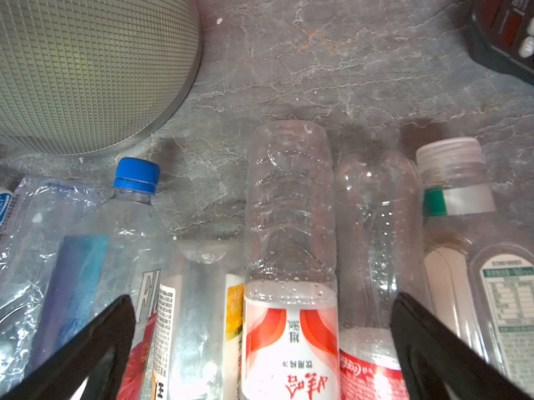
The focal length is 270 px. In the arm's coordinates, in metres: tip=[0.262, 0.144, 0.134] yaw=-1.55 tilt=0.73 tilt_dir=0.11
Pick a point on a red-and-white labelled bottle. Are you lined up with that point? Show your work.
Red-and-white labelled bottle: at (288, 337)
Spot straight below the gripper: (270, 281)
Offset right in the picture ≈ 0.010 m
Offset up in the picture ≈ -0.027 m
Picture right, in the arm's axes = (cos(yaw), sin(yaw)) = (cos(-1.55), sin(-1.55)) = (0.021, -1.000)
Picture up, in the arm's axes = (-sin(yaw), cos(yaw)) = (1.000, 0.021)
Move = offset right * picture right + offset up * picture up = 0.010 * (0.021, -1.000) + (-0.027) * (1.000, 0.021) = (-0.027, -0.011) m
Goal = tip + move = (0.262, 0.144) + (-0.027, -0.011) = (0.235, 0.133) m
Distance to move = sqrt((-0.027)^2 + (-0.011)^2) = 0.029 m
Lined up (within 0.02 m)? 0.029 >= 0.02, so no
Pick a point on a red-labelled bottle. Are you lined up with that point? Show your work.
Red-labelled bottle: at (373, 375)
Spot straight below the gripper: (270, 281)
Offset right in the picture ≈ 0.058 m
Offset up in the picture ≈ -0.046 m
Picture right, in the arm's axes = (cos(yaw), sin(yaw)) = (cos(-1.55), sin(-1.55)) = (0.021, -1.000)
Picture up, in the arm's axes = (-sin(yaw), cos(yaw)) = (1.000, 0.021)
Move = offset right * picture right + offset up * picture up = 0.058 * (0.021, -1.000) + (-0.046) * (1.000, 0.021) = (-0.045, -0.059) m
Goal = tip + move = (0.262, 0.144) + (-0.045, -0.059) = (0.217, 0.085) m
Distance to move = sqrt((-0.045)^2 + (-0.059)^2) = 0.074 m
Lined up (within 0.02 m)? 0.074 >= 0.02, so no
